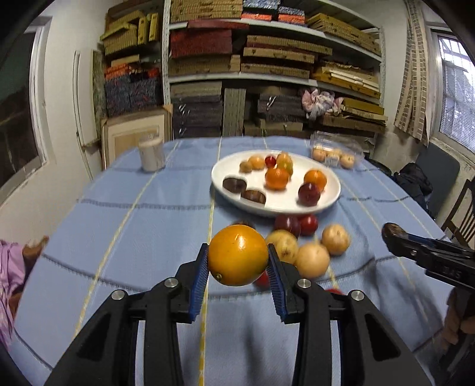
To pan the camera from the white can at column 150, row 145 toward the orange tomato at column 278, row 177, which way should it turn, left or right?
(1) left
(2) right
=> 2
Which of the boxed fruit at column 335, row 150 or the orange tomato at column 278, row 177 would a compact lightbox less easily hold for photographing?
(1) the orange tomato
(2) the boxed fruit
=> 2
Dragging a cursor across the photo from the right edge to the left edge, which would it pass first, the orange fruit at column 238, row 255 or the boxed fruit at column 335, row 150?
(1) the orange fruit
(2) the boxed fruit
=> 2
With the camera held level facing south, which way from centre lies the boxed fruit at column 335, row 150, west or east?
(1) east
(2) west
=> 2
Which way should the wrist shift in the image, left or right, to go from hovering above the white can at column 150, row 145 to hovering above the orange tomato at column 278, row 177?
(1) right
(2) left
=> 1
